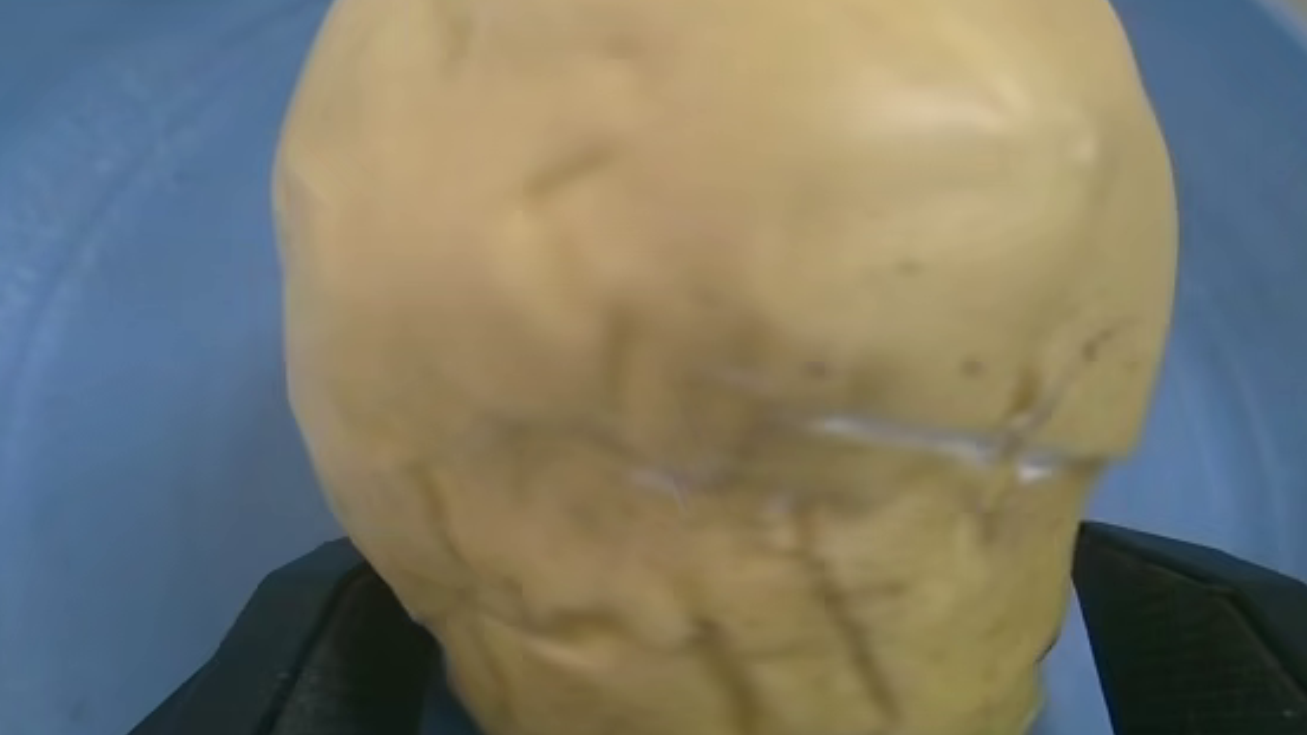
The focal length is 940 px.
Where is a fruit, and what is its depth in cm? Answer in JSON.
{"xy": [722, 379], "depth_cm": 5.7}
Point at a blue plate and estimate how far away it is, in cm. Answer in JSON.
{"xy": [107, 379], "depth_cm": 10.5}
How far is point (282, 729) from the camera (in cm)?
6.4
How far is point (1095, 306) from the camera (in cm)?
6.3
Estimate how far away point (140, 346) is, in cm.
10.7
